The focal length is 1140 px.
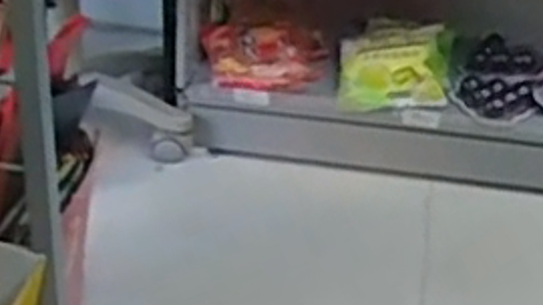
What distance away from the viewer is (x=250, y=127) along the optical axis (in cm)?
174.9

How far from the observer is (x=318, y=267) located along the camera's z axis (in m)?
1.608

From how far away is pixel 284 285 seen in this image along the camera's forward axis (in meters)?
1.578

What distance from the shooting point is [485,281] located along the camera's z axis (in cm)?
153.2

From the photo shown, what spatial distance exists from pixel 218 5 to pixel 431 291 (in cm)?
65.0

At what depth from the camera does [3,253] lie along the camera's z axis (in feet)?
2.027

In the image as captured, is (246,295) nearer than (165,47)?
Yes

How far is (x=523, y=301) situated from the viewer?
1511mm

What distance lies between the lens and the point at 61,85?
117.0 cm

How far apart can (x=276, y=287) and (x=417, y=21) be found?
627 mm

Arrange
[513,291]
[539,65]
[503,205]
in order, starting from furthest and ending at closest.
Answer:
[539,65] > [503,205] > [513,291]

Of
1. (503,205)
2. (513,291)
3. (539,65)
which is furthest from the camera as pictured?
(539,65)

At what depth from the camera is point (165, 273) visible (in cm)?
152.6

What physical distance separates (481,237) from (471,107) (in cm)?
22.9

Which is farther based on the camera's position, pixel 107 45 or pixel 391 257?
pixel 107 45

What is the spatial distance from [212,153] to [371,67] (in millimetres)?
285

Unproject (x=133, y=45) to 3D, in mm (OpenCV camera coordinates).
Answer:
(-234, -183, 1970)

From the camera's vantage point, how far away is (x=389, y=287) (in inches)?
63.04

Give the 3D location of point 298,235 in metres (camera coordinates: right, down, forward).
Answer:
(0.039, 0.121, 1.645)

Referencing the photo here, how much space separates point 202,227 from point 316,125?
250mm

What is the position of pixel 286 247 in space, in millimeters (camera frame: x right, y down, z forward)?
(22, 137, 1627)

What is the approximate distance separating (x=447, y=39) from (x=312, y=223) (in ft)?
1.452

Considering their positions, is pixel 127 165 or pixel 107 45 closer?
pixel 127 165
